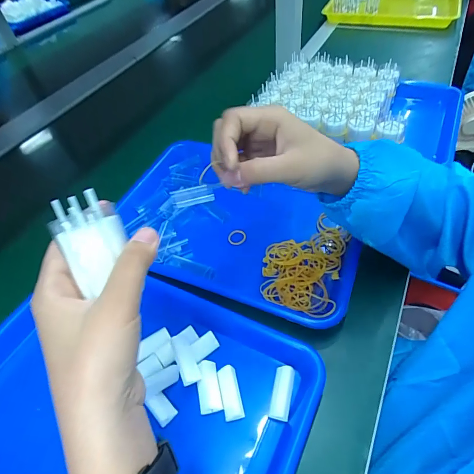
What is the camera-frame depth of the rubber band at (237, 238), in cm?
46.1
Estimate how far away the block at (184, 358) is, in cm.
34.1
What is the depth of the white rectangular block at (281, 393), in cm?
32.3
